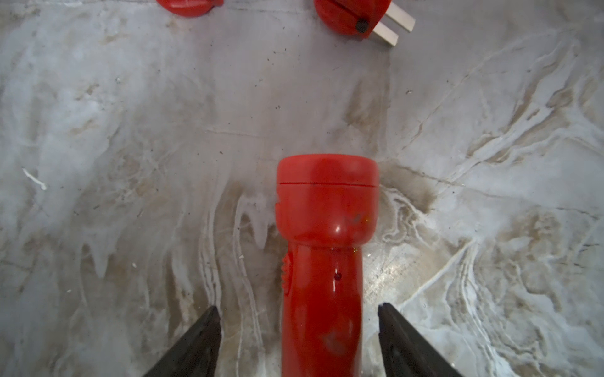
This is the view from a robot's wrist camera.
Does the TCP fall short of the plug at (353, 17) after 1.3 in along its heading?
yes
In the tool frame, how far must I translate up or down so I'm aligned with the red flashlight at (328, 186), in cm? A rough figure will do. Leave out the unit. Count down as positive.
-6
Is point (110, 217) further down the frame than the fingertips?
no
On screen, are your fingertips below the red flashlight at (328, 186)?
yes
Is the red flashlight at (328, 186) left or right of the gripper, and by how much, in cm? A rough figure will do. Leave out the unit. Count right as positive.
1
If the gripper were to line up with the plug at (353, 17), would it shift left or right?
right
